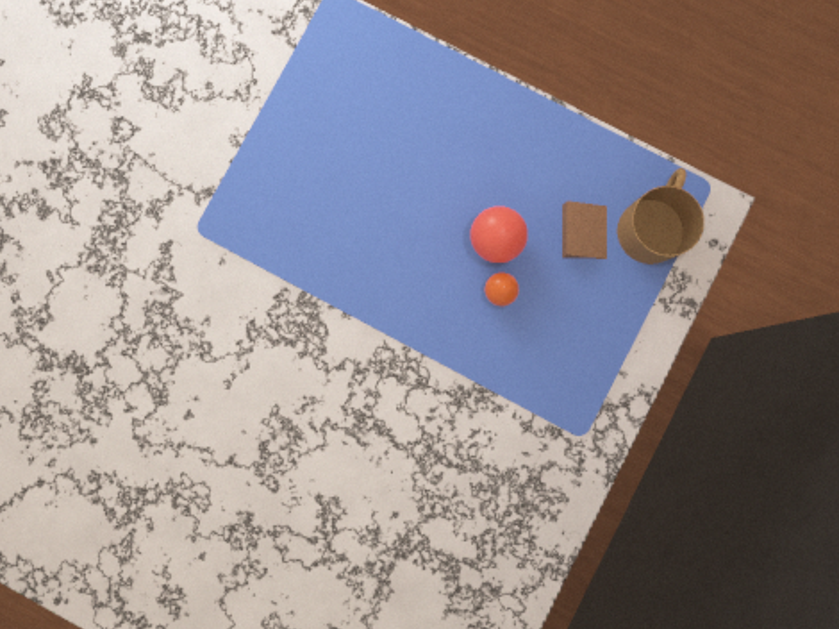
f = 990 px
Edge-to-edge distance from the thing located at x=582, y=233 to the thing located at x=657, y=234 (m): 0.012
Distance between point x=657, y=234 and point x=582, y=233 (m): 0.092
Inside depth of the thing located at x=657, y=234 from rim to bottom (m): 0.064
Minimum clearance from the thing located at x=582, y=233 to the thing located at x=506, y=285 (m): 0.067
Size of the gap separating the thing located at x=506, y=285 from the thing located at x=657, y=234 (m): 0.136
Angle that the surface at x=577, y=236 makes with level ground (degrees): 23
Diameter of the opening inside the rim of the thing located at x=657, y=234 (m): 0.079
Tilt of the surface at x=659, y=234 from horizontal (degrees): 0
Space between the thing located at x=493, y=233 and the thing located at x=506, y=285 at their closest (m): 0.012
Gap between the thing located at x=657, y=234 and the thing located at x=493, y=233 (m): 0.114
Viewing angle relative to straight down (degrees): 7
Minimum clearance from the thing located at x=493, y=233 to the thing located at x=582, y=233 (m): 0.049
